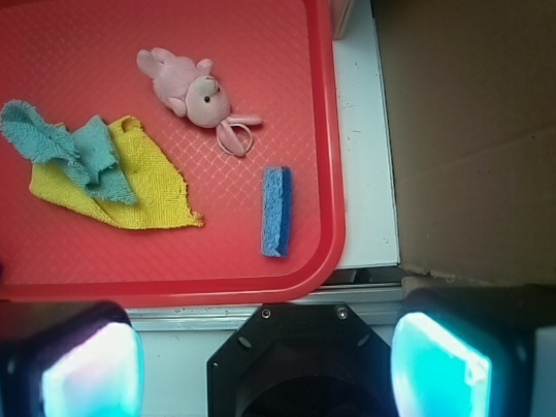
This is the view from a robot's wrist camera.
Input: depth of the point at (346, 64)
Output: It's roughly 312 millimeters from the lens.
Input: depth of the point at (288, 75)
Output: It's roughly 308 millimeters from the lens.
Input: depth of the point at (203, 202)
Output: It's roughly 298 millimeters from the lens.
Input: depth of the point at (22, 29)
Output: It's roughly 297 millimeters from the lens.
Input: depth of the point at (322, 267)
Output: It's roughly 291 millimeters from the lens.
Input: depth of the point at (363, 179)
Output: It's roughly 309 millimeters from the lens.
